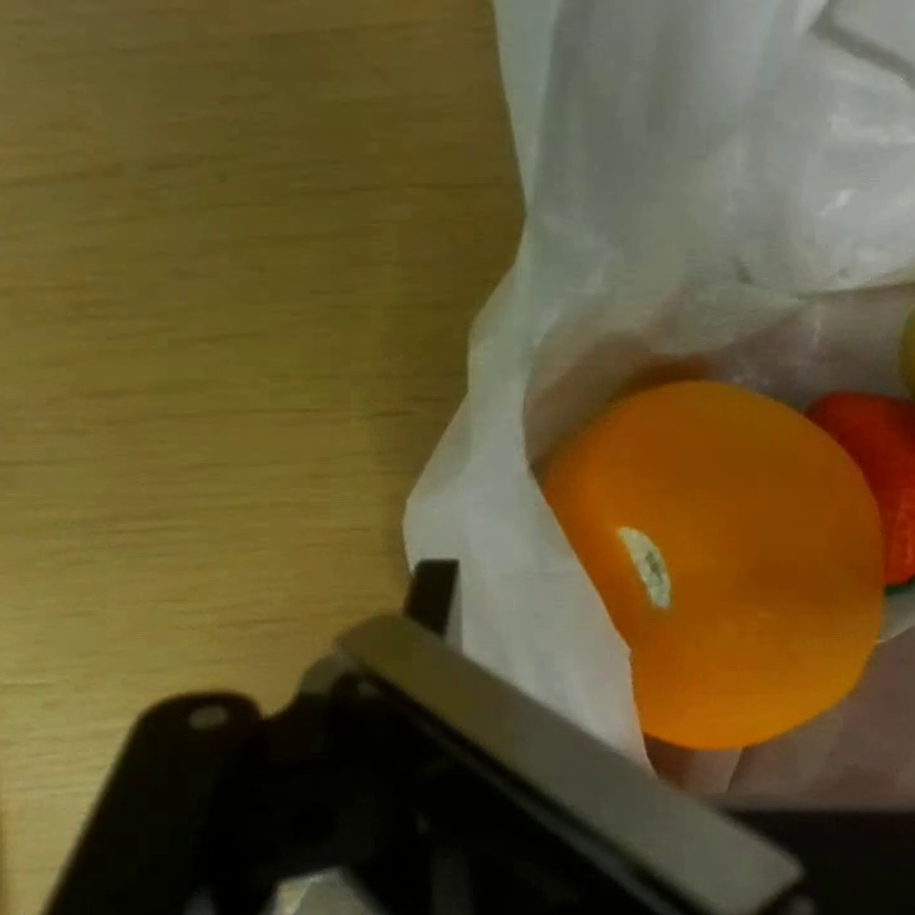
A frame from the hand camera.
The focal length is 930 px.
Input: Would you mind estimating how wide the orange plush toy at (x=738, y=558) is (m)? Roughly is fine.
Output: approx. 0.06 metres
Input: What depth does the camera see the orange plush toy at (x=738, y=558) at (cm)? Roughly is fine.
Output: approx. 18 centimetres
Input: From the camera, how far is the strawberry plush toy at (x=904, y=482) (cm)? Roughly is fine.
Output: approx. 21 centimetres
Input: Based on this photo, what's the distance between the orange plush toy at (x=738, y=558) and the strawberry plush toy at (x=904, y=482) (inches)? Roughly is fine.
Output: approx. 2 inches
